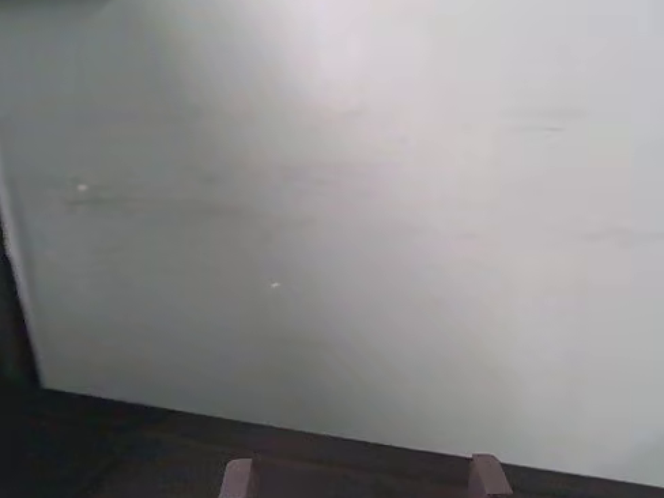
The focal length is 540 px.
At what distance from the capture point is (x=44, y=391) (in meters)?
0.556

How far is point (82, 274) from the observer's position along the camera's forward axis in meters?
0.876

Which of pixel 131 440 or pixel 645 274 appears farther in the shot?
pixel 645 274

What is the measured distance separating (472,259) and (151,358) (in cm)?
54.4

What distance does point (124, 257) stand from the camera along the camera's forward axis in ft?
2.770

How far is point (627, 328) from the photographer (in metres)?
0.664

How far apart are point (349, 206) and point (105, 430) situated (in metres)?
0.404

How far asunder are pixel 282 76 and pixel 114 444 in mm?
485

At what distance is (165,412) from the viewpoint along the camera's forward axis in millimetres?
509

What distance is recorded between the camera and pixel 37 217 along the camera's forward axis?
874mm

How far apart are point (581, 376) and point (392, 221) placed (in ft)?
1.053

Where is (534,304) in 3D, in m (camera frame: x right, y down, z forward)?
(0.260, 0.071, 0.689)

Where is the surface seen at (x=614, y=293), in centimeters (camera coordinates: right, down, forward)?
(34.8, 5.5, 65.8)

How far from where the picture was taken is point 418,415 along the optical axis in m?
0.774

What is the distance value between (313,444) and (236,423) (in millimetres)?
78

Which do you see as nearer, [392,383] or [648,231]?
[648,231]

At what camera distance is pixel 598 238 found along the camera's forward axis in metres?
0.649

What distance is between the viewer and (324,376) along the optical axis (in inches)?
31.44

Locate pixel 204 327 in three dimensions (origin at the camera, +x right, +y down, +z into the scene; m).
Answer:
(-0.200, 0.123, 0.835)

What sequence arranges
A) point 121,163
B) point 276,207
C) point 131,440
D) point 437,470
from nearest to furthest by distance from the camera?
1. point 437,470
2. point 131,440
3. point 276,207
4. point 121,163

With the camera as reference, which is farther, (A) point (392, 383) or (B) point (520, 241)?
(A) point (392, 383)

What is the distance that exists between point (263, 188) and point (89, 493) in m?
0.451

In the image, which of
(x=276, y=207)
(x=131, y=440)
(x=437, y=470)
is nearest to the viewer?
(x=437, y=470)
